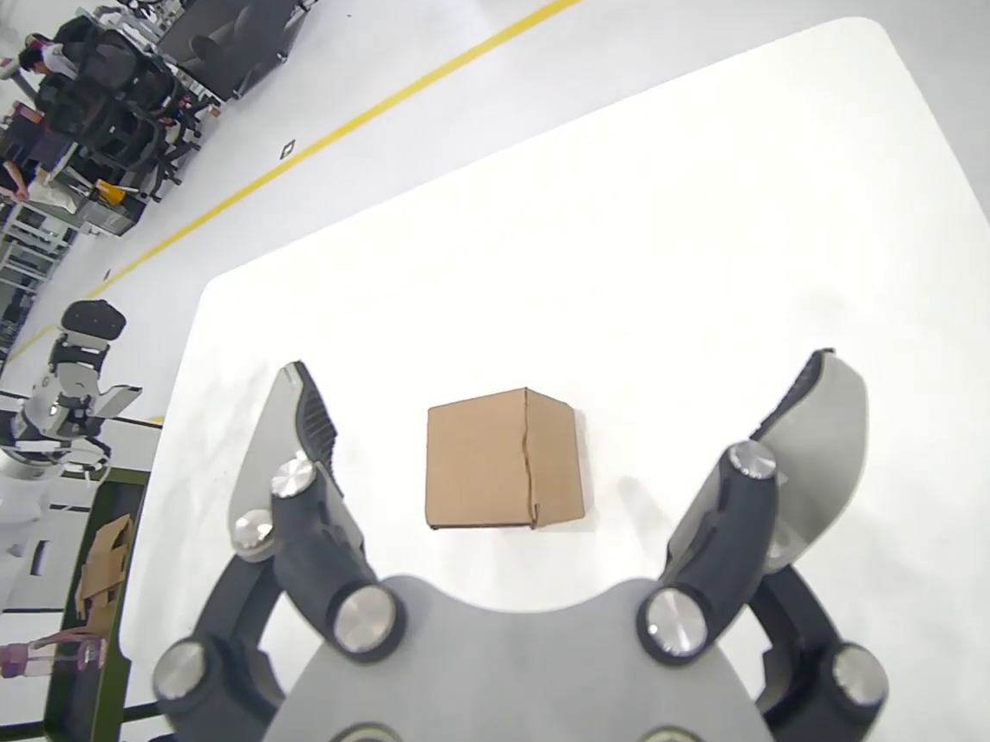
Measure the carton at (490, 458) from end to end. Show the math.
Physical size ≈ 11.2 cm
Edge pixels: (427, 459), (580, 457)
Apparent size = √((580 - 427)² + (459 - 457)²) = 153 px
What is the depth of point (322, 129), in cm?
222.4
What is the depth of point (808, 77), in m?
0.333
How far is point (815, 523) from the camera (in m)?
0.077
